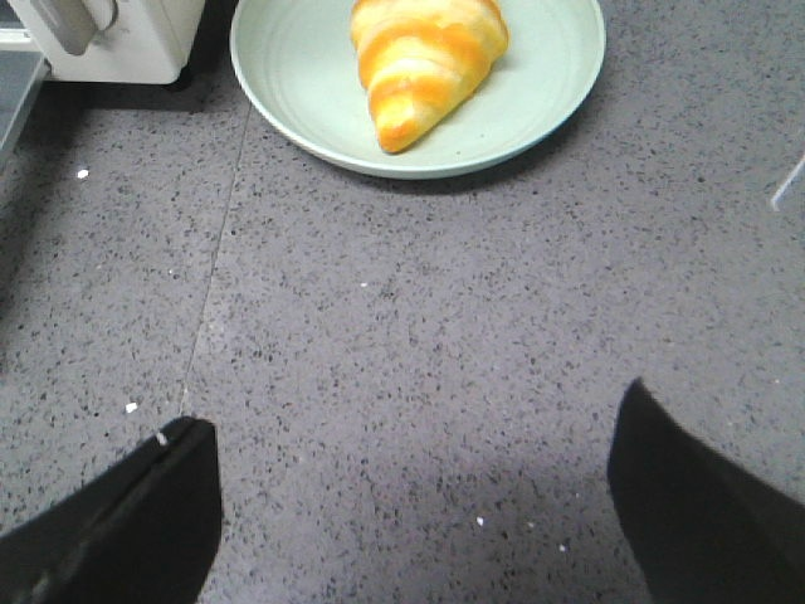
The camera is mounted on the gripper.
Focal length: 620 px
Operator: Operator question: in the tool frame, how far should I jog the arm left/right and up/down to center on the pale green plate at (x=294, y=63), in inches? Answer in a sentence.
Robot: The sideways and vertical offset from the gripper's axis to the pale green plate at (x=294, y=63) is 2.5 inches to the left and 2.6 inches up.
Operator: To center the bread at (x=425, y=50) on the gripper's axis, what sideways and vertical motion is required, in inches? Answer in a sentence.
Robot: The sideways and vertical offset from the gripper's axis to the bread at (x=425, y=50) is 0.3 inches to the right and 2.8 inches up.
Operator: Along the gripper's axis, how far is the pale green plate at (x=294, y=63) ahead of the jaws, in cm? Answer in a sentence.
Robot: Along the gripper's pointing direction, the pale green plate at (x=294, y=63) lies ahead of the fingertips by 27.2 centimetres.
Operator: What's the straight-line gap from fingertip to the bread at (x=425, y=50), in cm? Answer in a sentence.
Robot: The gap from the gripper tips to the bread at (x=425, y=50) is around 23.8 centimetres.
